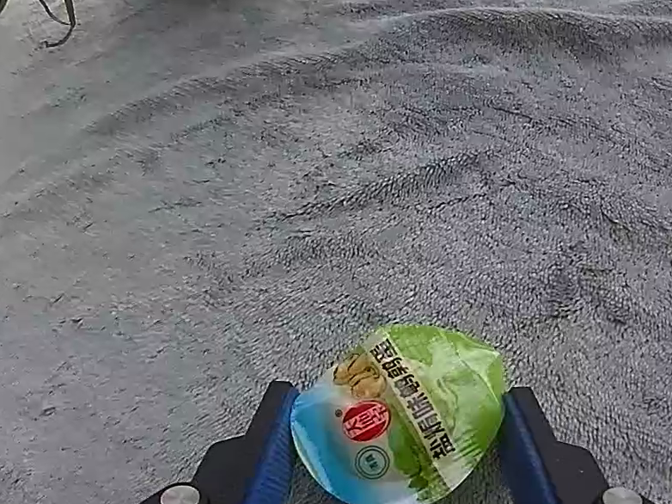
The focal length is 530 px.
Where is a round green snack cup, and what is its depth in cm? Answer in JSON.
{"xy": [393, 428], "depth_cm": 10.7}
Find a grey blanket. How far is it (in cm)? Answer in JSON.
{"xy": [574, 138], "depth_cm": 16.9}
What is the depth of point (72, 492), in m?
0.119
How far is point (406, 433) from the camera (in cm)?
10.6
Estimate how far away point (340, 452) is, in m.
0.106
